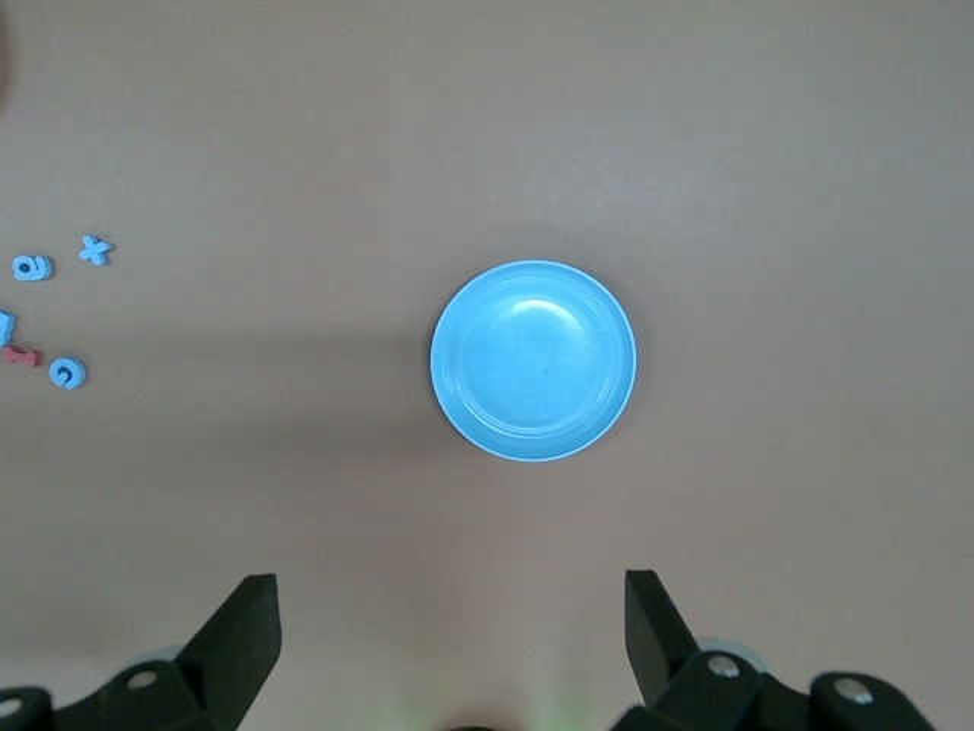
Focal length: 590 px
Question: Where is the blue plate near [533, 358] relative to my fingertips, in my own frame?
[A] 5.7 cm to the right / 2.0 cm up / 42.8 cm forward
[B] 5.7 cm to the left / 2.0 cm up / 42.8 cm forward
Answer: A

